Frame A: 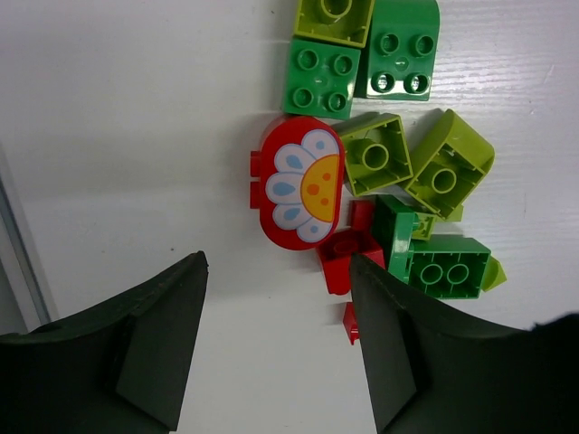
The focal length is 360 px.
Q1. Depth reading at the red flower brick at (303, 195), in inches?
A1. 6.5

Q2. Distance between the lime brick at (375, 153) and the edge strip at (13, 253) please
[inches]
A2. 8.0

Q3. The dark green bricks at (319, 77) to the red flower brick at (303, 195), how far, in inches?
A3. 2.1

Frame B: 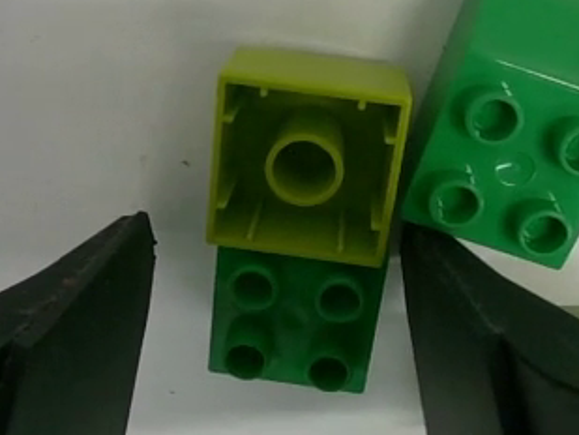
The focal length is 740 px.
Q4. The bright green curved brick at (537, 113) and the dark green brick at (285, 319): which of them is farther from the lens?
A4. dark green brick

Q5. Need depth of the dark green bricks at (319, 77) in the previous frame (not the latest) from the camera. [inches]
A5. 6.3

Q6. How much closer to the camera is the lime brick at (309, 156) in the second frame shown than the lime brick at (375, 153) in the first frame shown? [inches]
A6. 1.9

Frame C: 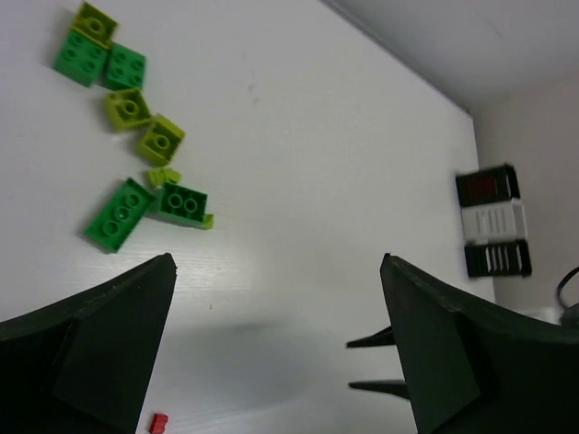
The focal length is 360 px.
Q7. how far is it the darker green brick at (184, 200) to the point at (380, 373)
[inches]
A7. 15.5

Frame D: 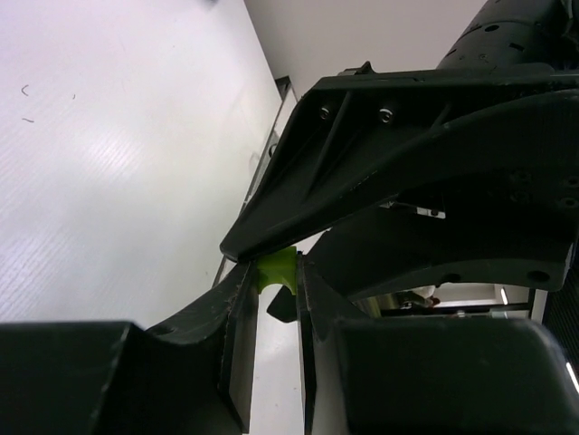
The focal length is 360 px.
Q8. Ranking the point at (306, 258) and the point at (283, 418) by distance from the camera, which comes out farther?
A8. point at (283, 418)

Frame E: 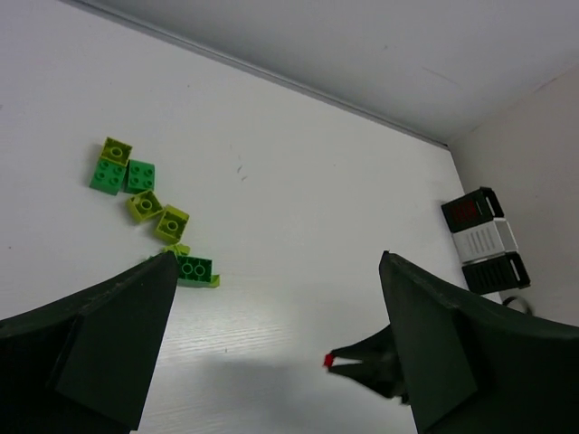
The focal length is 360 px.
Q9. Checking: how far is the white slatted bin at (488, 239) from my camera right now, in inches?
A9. 32.3

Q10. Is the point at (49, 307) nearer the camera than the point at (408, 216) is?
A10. Yep

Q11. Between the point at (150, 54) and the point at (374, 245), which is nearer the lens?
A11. point at (150, 54)

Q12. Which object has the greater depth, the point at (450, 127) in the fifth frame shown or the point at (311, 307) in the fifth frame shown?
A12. point at (450, 127) in the fifth frame shown

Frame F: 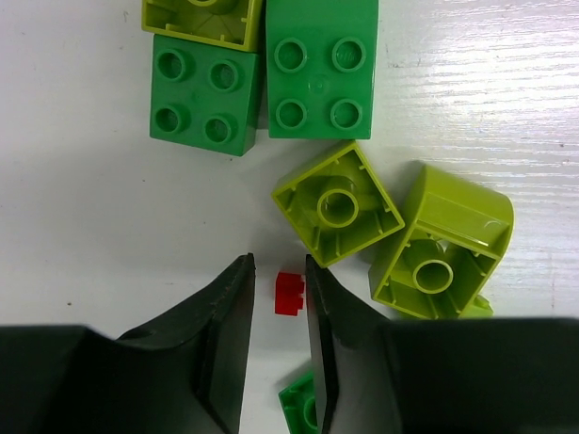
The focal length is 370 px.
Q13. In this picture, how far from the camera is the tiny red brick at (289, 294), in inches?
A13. 5.9

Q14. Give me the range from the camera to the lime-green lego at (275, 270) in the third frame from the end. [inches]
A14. 5.4

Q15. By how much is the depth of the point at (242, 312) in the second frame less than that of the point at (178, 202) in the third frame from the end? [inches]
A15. 10.7

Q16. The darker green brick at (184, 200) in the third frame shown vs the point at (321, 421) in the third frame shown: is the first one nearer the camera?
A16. Yep

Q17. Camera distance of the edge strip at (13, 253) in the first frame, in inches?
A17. 7.6

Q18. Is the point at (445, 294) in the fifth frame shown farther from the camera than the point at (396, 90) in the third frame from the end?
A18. Nope

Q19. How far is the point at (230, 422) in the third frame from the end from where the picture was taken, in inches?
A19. 3.1

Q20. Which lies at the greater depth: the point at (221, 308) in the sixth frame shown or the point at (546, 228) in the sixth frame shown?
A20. point at (546, 228) in the sixth frame shown

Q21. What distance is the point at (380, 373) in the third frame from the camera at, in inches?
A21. 21.2

